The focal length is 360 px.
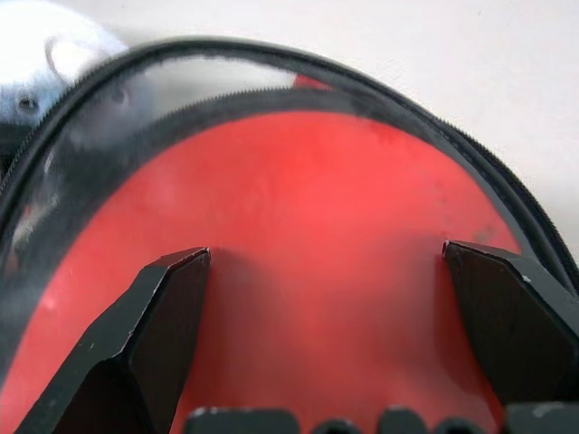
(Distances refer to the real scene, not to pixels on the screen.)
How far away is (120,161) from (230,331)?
2.54 inches

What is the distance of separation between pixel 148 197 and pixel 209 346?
49 millimetres

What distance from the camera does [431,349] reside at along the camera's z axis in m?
0.092

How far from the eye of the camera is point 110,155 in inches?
4.50

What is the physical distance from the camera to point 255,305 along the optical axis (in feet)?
0.321

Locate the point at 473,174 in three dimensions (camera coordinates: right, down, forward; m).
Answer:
(0.065, -0.014, 0.122)

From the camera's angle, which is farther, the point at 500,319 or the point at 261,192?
the point at 261,192

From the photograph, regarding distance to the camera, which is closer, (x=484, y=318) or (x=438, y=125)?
(x=484, y=318)

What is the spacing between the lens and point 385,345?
0.092m

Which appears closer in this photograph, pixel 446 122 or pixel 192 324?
pixel 192 324

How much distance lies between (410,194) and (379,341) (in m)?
0.048

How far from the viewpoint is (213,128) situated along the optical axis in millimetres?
123

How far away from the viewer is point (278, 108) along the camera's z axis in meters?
0.129

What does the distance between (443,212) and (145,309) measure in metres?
0.091

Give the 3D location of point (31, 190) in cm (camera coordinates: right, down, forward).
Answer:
(-7.5, -0.8, 10.4)

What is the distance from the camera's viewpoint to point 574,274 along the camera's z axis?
10.5 centimetres

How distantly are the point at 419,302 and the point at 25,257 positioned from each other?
0.359 ft

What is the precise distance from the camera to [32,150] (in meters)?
0.106

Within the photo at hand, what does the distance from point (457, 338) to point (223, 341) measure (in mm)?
61

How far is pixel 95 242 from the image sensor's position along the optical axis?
101 millimetres

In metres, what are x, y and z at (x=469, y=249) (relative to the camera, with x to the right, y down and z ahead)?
(0.047, 0.008, 0.091)
